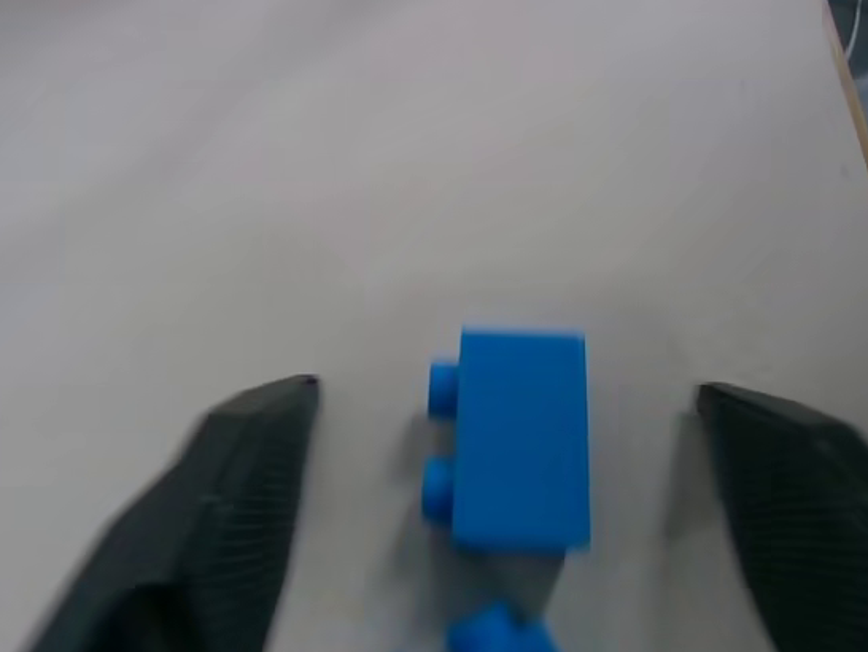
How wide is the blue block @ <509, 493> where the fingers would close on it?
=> Best guess: 0.018 meters.
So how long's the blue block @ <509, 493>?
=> Around 0.030 meters long.
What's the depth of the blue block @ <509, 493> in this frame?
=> Roughly 0.083 meters.
